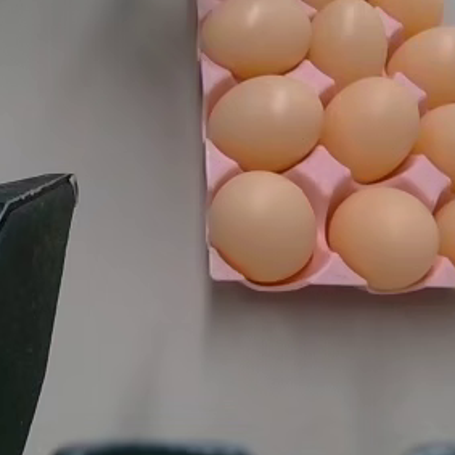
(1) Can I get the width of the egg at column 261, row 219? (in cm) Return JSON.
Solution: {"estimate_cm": 4.2}
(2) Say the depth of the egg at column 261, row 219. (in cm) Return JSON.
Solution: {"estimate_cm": 22.5}
